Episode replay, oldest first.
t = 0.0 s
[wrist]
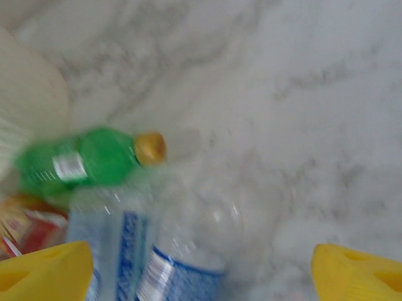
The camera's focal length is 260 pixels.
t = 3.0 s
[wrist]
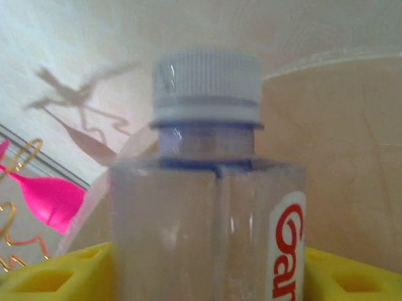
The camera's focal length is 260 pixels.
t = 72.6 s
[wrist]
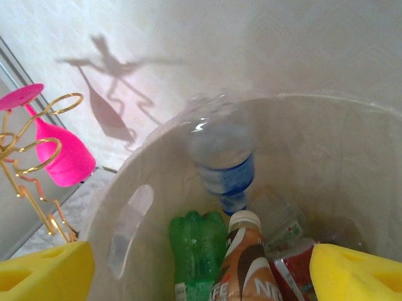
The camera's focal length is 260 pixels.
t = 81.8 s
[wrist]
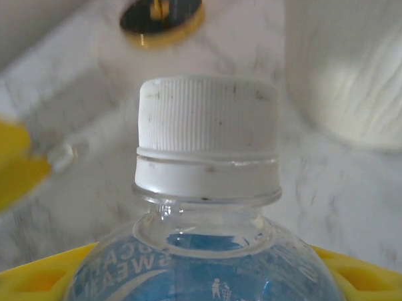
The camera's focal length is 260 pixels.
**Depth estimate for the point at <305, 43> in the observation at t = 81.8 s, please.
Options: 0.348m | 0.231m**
0.231m

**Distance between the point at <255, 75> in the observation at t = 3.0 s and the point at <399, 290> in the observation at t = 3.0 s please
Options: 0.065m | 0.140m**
0.065m

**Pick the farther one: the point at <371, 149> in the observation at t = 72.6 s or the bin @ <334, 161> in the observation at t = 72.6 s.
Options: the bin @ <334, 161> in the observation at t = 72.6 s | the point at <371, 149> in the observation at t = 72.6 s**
the bin @ <334, 161> in the observation at t = 72.6 s

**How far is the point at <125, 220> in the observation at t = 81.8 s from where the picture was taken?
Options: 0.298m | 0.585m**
0.298m

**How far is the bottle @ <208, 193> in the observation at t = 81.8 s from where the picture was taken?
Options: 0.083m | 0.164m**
0.083m

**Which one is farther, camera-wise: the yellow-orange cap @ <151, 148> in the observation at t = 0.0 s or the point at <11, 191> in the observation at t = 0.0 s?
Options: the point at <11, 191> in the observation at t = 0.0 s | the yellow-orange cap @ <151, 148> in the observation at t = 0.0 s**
the point at <11, 191> in the observation at t = 0.0 s

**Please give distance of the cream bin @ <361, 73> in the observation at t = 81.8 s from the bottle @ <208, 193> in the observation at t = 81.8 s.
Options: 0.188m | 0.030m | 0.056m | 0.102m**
0.188m

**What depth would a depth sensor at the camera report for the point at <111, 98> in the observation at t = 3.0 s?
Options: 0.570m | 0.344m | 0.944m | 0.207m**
0.344m

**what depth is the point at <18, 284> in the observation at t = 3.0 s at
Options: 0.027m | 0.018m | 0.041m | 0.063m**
0.063m

